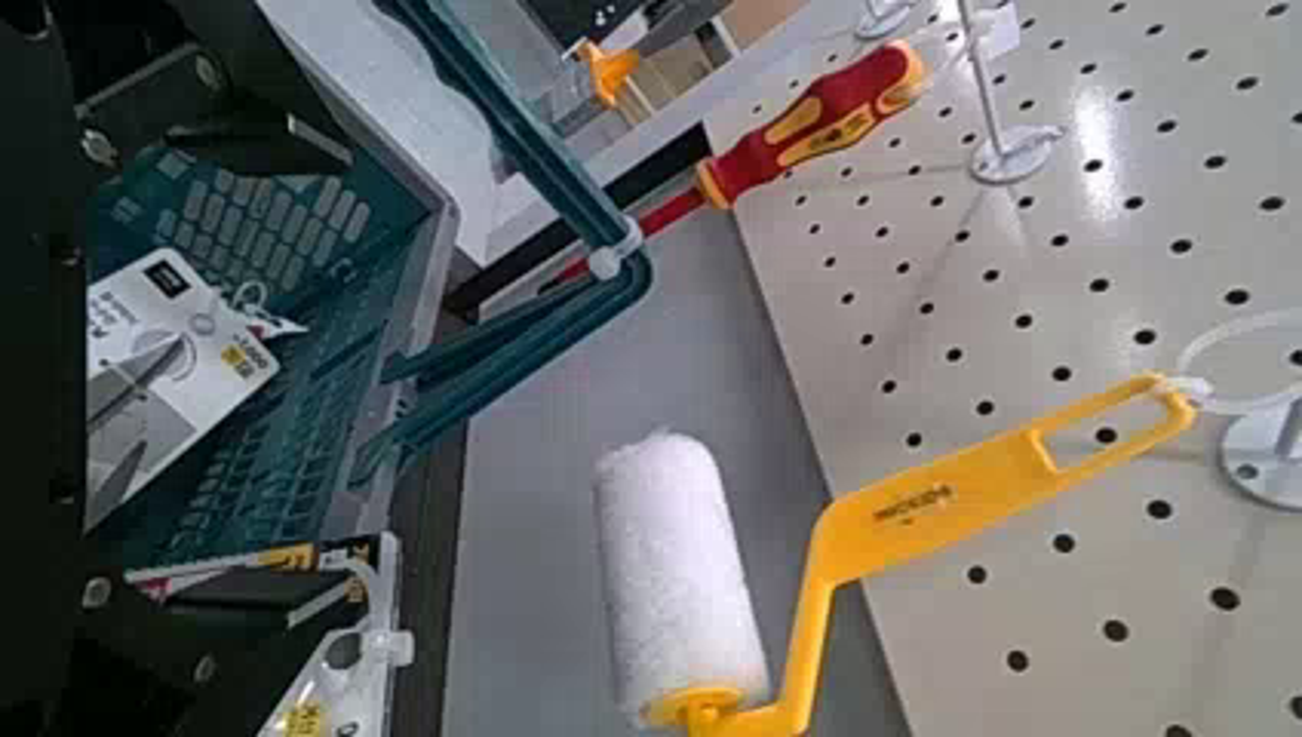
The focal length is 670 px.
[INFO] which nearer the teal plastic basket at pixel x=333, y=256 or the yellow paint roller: yellow paint roller
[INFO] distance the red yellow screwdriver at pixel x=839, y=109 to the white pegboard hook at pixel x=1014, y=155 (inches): 4.0
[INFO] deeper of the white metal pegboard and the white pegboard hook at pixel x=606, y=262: white metal pegboard
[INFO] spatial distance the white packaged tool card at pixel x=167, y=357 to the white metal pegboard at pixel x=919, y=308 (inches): 13.1
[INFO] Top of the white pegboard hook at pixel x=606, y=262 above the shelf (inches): 6.9
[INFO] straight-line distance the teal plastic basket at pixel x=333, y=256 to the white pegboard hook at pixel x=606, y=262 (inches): 9.2
